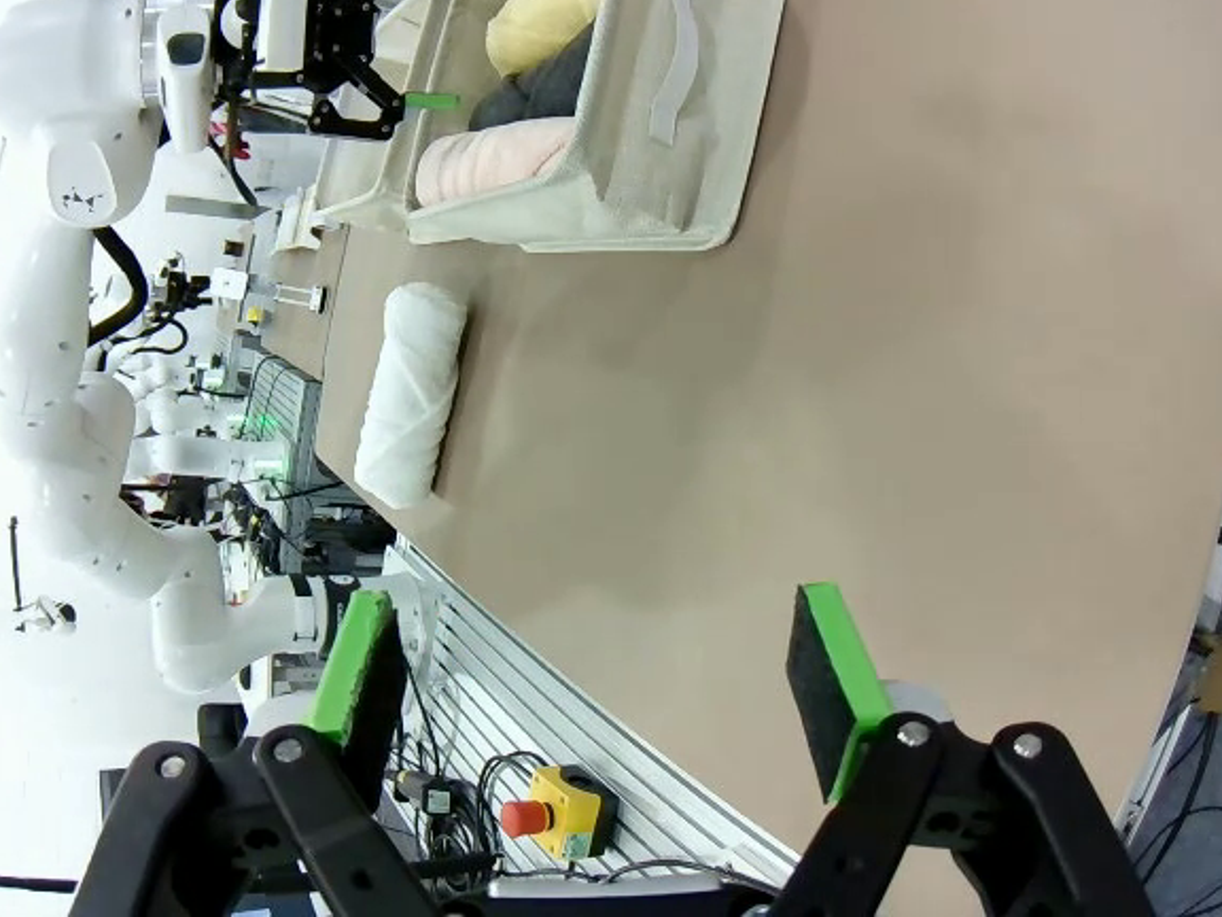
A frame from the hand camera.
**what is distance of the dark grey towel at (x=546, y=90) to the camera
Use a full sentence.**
Relative to the camera, the dark grey towel at (x=546, y=90) sits at a depth of 51.0 centimetres.

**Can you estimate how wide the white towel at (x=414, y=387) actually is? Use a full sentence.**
The width of the white towel at (x=414, y=387) is 8.0 centimetres.

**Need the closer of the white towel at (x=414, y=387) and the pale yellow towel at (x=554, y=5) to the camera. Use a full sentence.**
Comparing how far the white towel at (x=414, y=387) and the pale yellow towel at (x=554, y=5) are from the camera, the nearer is the pale yellow towel.

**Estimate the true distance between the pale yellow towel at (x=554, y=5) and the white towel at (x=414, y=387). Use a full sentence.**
The straight-line distance between the pale yellow towel at (x=554, y=5) and the white towel at (x=414, y=387) is 37.0 centimetres.

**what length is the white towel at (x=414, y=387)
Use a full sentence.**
The physical length of the white towel at (x=414, y=387) comes to roughly 21.8 centimetres.

